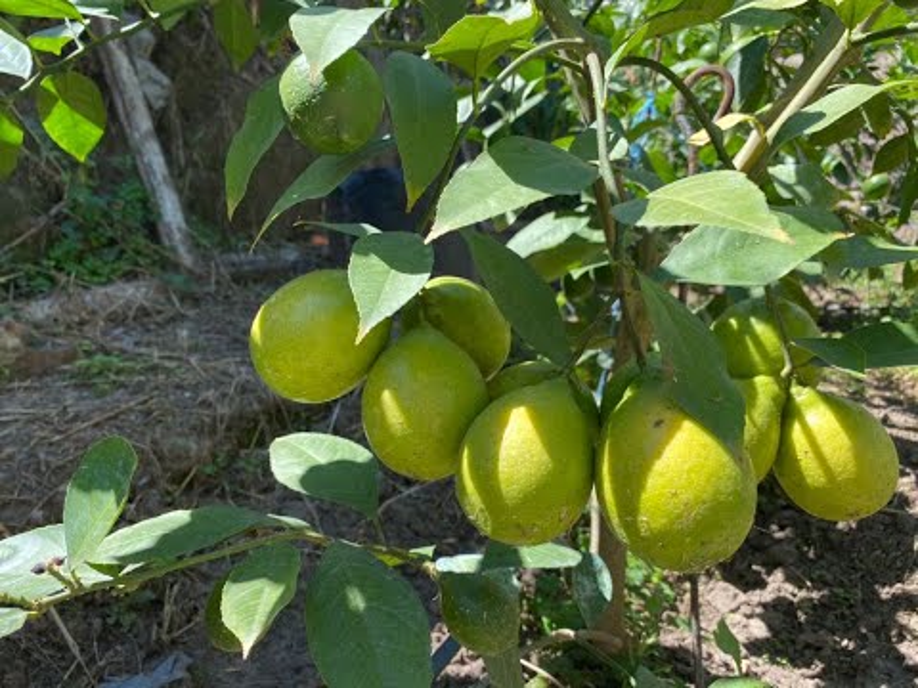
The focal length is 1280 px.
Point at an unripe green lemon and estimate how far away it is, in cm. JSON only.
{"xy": [672, 482], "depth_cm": 53.9}
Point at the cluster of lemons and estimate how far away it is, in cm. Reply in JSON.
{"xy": [561, 425], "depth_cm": 57.0}
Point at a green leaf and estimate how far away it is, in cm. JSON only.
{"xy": [739, 249], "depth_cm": 57.8}
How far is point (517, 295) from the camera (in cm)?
61.1
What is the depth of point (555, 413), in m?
0.571
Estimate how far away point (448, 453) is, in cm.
59.6
